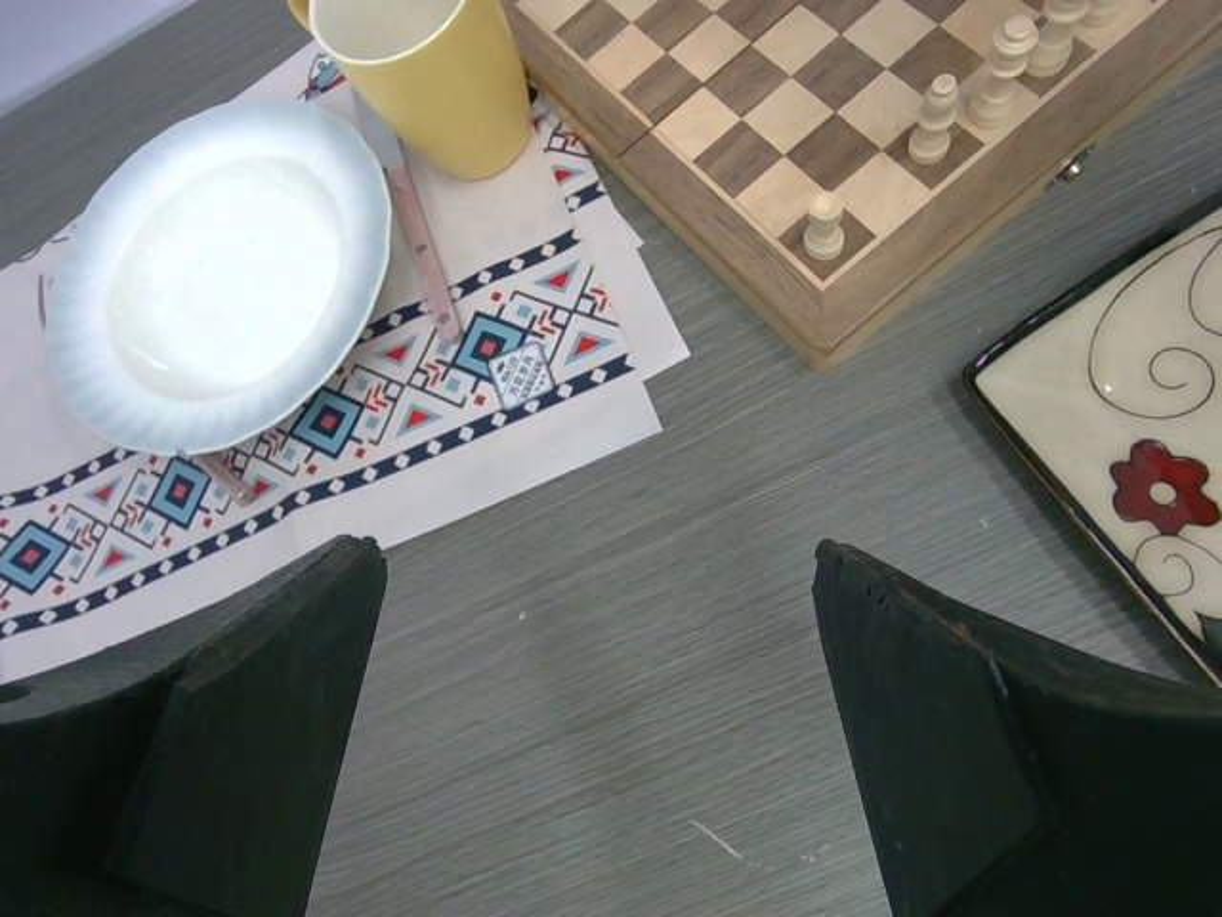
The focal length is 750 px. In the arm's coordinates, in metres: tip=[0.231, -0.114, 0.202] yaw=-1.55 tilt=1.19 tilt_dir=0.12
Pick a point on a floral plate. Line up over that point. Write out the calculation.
Floral plate: at (1100, 386)
Where the gripper would land: (710, 627)
Gap right in the picture ≈ 0.163 m
Gap up in the picture ≈ 0.088 m
Picture right, in the arm's axes = (cos(yaw), sin(yaw)) = (cos(-1.55), sin(-1.55)) = (0.021, -1.000)
Picture up, in the arm's axes = (-sin(yaw), cos(yaw)) = (1.000, 0.021)
Move = gap right * picture right + gap up * picture up = 0.163 * (0.021, -1.000) + 0.088 * (1.000, 0.021) = (0.091, -0.161) m
Target = tip + move = (0.231, -0.114) + (0.091, -0.161) = (0.322, -0.275) m
Distance to move = sqrt(0.091^2 + (-0.161)^2) = 0.185 m
Lined up already (within 0.02 m)? 0.185 >= 0.02, so no
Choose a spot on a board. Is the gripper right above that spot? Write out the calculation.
Board: at (732, 109)
Where the gripper would land: (710, 627)
Gap right in the picture ≈ 0.026 m
Gap up in the picture ≈ 0.238 m
Picture right, in the arm's axes = (cos(yaw), sin(yaw)) = (cos(-1.55), sin(-1.55)) = (0.021, -1.000)
Picture up, in the arm's axes = (-sin(yaw), cos(yaw)) = (1.000, 0.021)
Move = gap right * picture right + gap up * picture up = 0.026 * (0.021, -1.000) + 0.238 * (1.000, 0.021) = (0.239, -0.021) m
Target = tip + move = (0.231, -0.114) + (0.239, -0.021) = (0.470, -0.135) m
Distance to move = sqrt(0.239^2 + (-0.021)^2) = 0.240 m
Lined up (within 0.02 m)? 0.240 >= 0.02, so no
